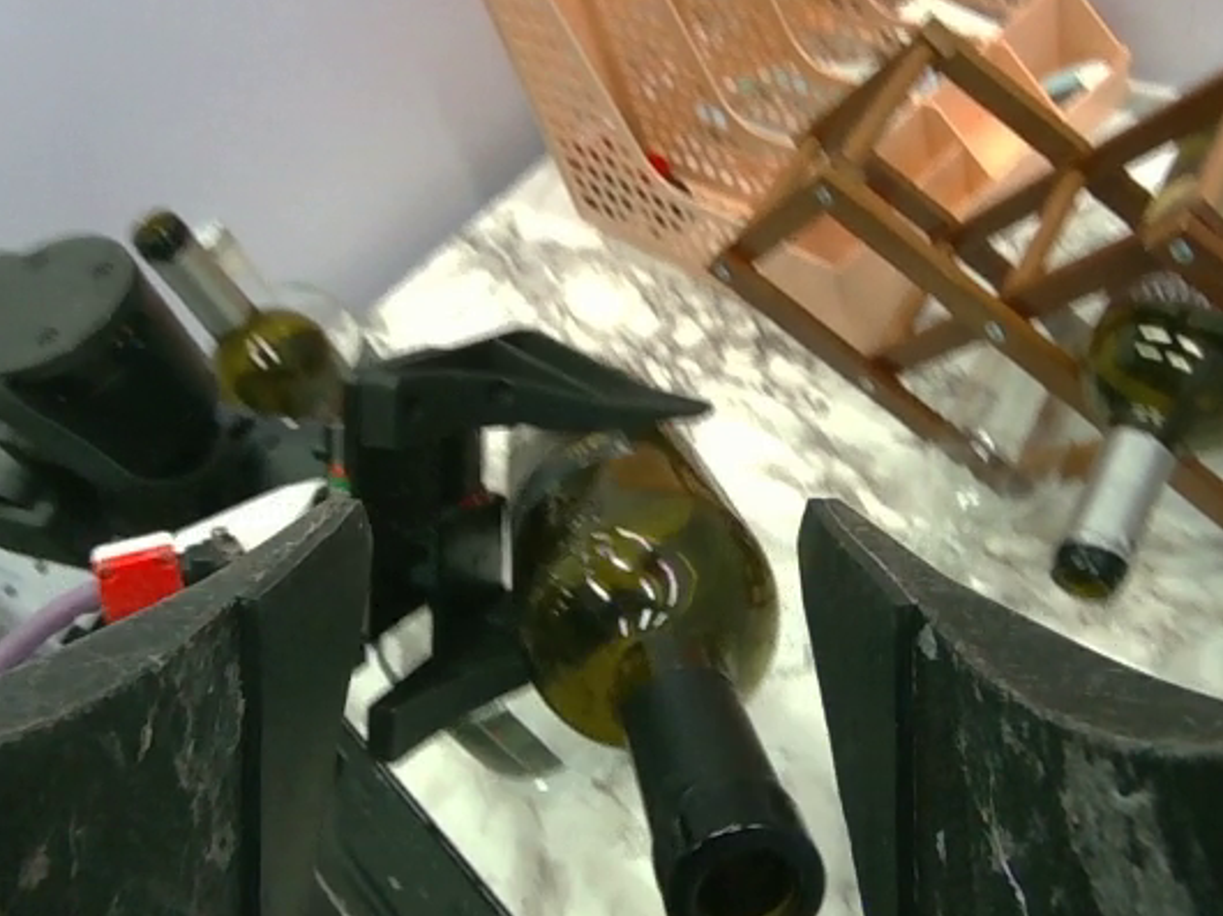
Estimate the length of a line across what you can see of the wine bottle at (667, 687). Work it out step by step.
Physical size ≈ 5.8 cm
Endpoints: (551, 707), (764, 671)
Apparent size = √((764 − 551)² + (707 − 671)²) = 216 px
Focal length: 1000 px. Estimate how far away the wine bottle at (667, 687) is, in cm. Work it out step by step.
Depth = focal length × physical size ÷ apparent size = 1000 × 5.8 ÷ 216 = 26.9 cm
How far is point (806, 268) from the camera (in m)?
0.646
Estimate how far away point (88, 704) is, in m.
0.075
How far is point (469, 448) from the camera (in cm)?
35.7
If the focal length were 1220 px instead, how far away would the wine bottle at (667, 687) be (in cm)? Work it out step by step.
Depth = focal length × physical size ÷ apparent size = 1220 × 5.8 ÷ 216 = 32.8 cm
